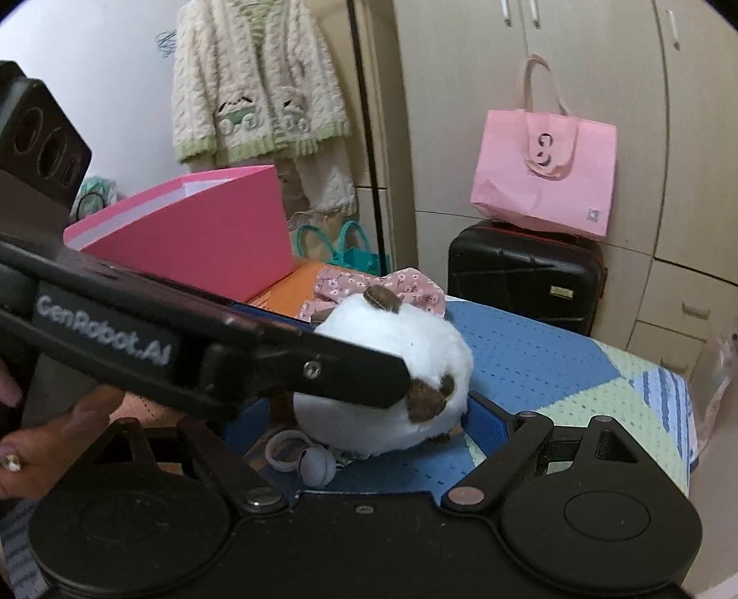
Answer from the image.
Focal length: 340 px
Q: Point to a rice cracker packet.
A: I can't tell, because I don't see any rice cracker packet.
